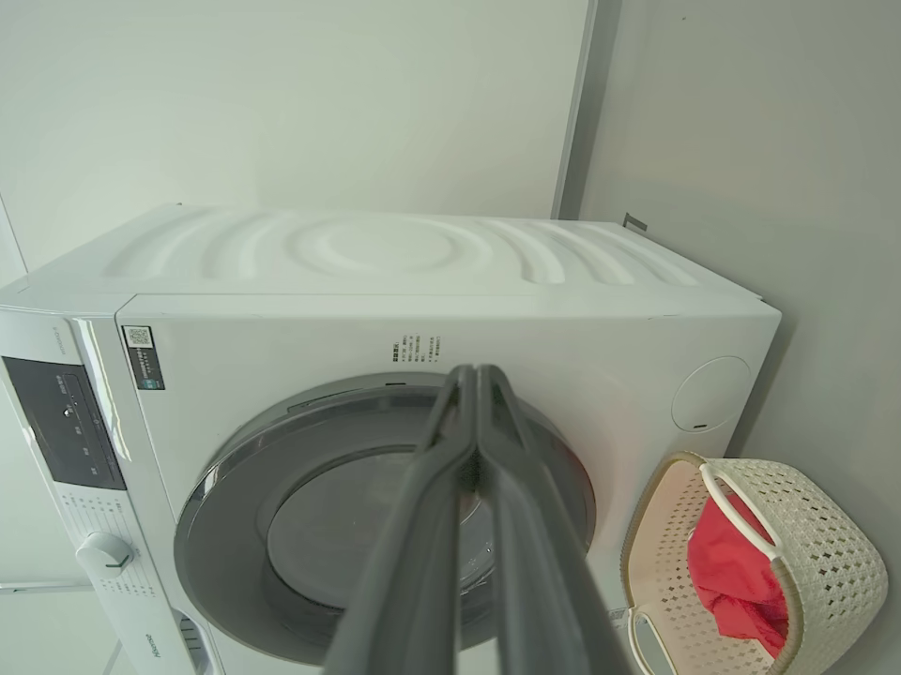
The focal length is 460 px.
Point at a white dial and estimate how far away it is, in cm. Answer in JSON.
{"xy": [103, 554], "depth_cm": 43.6}
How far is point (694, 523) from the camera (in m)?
0.552
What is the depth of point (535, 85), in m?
0.825
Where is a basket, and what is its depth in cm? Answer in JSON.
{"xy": [829, 568], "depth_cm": 35.2}
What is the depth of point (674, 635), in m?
0.532
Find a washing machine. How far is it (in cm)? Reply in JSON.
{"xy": [261, 382], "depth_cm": 38.5}
